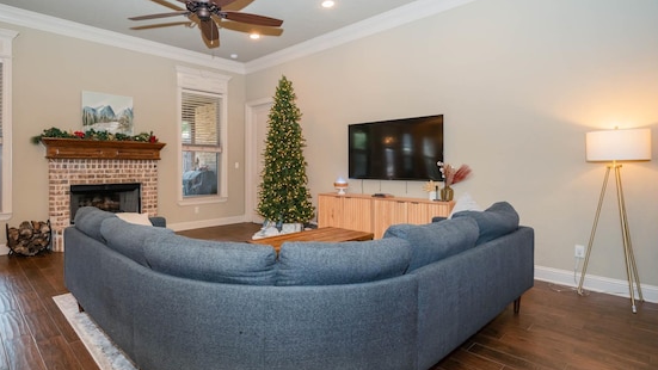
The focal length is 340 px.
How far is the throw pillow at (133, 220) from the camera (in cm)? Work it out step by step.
Edges: (116, 216), (150, 220)
Physical size ≈ 31.4 cm
Apparent size = √((150 − 116)² + (220 − 216)²) = 34 px
Distance = focal length × physical size / apparent size = 340 × 31.4 / 34 = 314.0 cm
